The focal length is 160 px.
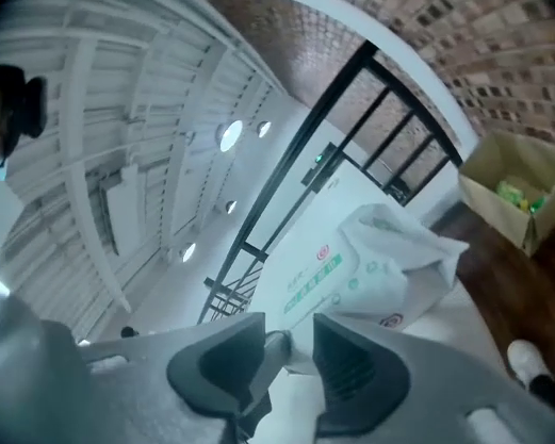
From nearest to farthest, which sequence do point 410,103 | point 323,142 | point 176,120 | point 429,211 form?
point 410,103 < point 429,211 < point 176,120 < point 323,142

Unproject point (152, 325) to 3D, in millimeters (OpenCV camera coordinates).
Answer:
(-3282, 2600, 3154)

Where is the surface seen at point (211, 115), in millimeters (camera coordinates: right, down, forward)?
(-1508, -2416, 3215)

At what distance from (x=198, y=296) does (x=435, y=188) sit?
545.7cm

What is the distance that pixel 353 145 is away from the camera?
17.753ft

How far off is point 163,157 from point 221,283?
2586mm

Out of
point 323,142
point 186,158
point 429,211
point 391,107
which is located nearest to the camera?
point 429,211

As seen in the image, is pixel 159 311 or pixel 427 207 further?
pixel 159 311

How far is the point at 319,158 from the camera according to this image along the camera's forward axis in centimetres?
580.5

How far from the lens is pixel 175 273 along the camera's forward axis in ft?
14.458

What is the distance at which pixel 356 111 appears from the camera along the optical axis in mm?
2014

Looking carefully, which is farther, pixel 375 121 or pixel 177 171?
pixel 177 171

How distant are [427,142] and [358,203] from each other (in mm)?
825

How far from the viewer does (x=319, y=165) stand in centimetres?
594.2

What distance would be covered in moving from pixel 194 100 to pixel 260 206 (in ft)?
8.319

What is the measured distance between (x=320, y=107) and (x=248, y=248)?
3.513 feet

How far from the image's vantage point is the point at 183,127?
7.958 ft

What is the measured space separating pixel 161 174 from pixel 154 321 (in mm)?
3648

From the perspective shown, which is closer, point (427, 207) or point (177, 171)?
point (427, 207)

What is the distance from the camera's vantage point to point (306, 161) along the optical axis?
5922 millimetres

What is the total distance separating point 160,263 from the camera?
4.323 m

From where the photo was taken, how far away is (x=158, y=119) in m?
1.956

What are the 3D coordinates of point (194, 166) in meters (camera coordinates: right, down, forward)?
(-2.174, -1.461, 3.927)
